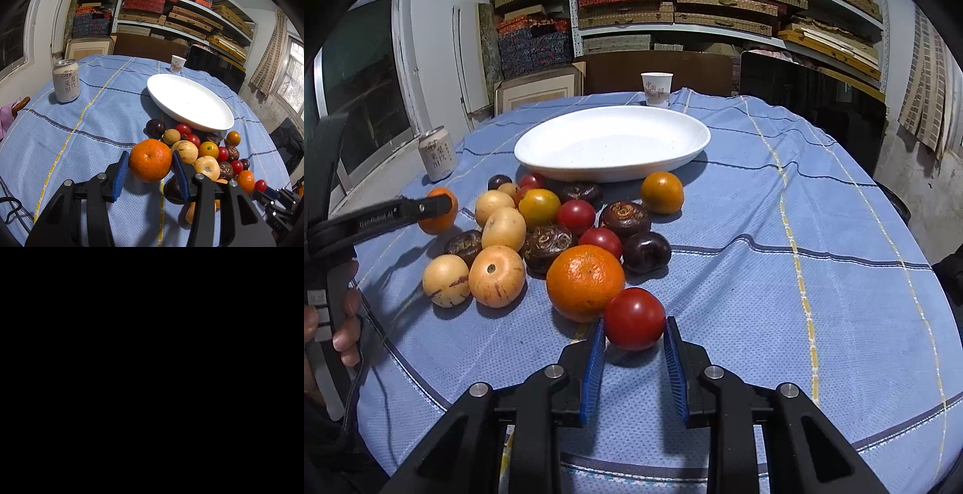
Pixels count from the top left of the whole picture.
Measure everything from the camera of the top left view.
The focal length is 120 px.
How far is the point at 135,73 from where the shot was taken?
15.81 inches

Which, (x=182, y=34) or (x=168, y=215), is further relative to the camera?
(x=182, y=34)

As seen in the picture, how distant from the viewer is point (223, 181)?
0.409 feet

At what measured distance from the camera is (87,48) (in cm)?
99.6

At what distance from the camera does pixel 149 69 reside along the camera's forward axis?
486 mm

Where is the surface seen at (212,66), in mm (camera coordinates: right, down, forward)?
(781, -743, 1187)

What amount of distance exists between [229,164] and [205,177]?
137 millimetres

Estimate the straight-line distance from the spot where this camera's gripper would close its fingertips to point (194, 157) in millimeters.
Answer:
64

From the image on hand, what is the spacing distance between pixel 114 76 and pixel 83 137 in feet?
0.842

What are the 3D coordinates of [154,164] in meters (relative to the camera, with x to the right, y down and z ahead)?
(0.004, 0.036, 0.104)

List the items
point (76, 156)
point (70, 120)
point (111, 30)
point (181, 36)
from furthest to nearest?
point (181, 36) > point (111, 30) > point (70, 120) > point (76, 156)

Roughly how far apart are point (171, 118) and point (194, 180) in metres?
0.187

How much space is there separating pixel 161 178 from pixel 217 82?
0.739m

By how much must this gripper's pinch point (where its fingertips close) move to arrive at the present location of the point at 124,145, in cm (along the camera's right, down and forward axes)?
(-3.9, -0.5, 4.4)

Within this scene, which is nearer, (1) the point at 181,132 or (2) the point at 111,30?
(1) the point at 181,132

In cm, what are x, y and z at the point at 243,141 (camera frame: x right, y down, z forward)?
(26.6, 4.5, 25.5)

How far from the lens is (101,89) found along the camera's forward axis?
27.6 centimetres

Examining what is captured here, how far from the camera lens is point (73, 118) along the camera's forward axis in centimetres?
18.8

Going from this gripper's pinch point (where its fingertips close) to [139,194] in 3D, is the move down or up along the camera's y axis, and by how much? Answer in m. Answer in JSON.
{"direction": "down", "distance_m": 0.050}

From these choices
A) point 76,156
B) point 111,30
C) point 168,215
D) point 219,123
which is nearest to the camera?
point 168,215

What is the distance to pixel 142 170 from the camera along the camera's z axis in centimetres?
10.4

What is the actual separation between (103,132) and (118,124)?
1.30 inches

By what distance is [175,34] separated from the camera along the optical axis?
1093 mm

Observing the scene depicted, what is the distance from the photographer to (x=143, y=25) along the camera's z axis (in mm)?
970

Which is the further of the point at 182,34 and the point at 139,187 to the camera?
the point at 182,34

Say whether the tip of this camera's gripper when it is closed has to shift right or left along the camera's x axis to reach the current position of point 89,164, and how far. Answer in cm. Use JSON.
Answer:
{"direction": "left", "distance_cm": 8.2}

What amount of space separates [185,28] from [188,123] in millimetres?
1412
